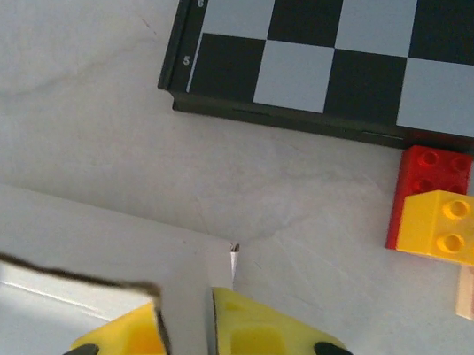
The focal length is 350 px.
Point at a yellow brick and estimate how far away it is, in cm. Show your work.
Location: (443, 223)
Edge pixels: (441, 258), (454, 193)
Apparent span = sqrt((454 - 441)**2 + (258 - 193)**2) = 66 px
True span ~ 3.1 cm
Distance from the camera = focal length * true span / apparent span = 350 * 3.1 / 66 = 16.4 cm
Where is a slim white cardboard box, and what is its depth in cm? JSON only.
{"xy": [3, 269], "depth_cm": 24.3}
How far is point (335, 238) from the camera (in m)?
0.22
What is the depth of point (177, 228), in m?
0.24
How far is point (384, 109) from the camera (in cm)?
19.1
